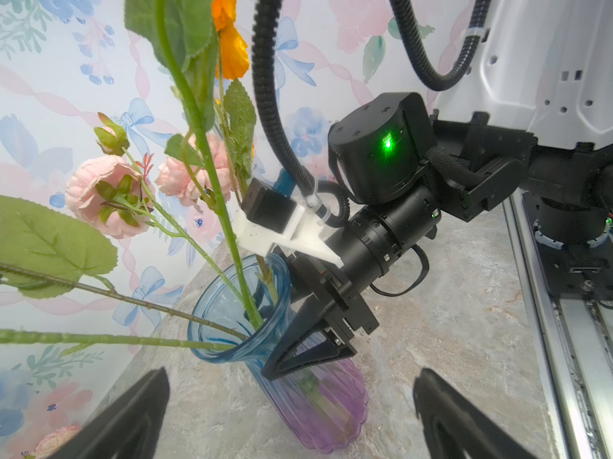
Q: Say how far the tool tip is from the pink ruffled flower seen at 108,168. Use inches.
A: 9.2 in away.
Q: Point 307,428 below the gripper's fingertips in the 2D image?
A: Yes.
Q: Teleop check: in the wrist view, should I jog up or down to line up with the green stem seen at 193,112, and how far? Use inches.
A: You need 3.2 in up.
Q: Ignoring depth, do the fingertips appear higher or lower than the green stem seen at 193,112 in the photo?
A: The fingertips are lower in the photo.
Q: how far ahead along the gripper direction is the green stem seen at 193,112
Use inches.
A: Roughly 3.6 in ahead of the tips.
